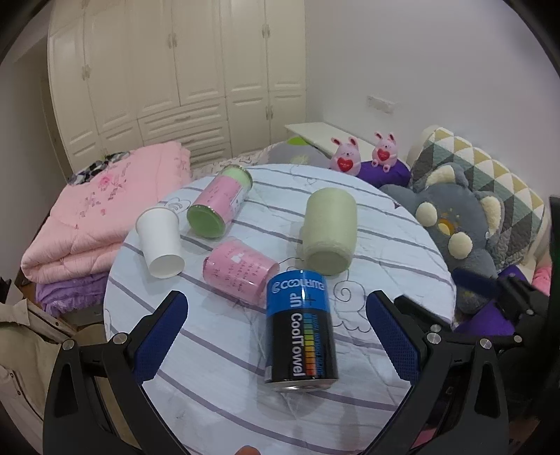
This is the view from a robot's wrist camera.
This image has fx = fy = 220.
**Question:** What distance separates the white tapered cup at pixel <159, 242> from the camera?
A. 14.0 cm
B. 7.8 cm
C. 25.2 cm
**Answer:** C

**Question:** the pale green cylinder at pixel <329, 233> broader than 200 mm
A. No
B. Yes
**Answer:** A

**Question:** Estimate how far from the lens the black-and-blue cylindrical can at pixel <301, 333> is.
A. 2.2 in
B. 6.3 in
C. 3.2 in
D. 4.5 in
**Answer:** B

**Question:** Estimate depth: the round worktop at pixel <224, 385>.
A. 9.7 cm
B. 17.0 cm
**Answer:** B

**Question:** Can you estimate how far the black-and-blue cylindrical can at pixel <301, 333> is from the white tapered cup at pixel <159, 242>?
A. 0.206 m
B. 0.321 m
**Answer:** A

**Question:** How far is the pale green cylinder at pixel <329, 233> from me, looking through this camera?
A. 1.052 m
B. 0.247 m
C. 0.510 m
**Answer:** B

